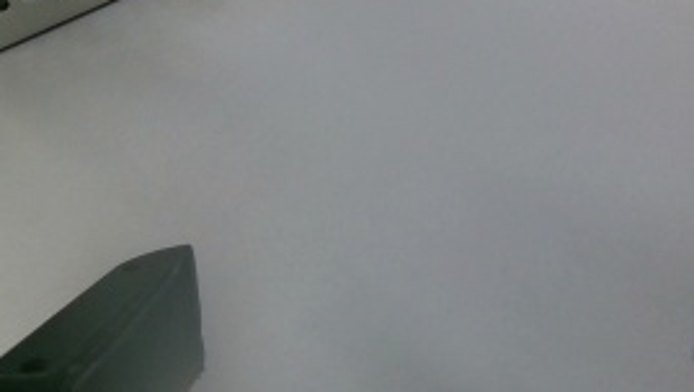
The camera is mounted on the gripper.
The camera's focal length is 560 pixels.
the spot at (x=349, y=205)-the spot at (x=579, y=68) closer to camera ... The spot at (x=349, y=205).
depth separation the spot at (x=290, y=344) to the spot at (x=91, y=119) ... 105 millimetres.
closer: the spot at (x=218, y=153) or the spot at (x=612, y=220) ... The spot at (x=612, y=220).
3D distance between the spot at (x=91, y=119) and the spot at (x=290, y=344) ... 164 millimetres.
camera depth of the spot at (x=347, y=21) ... 293 millimetres.
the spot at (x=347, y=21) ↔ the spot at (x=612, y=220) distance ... 175 millimetres.
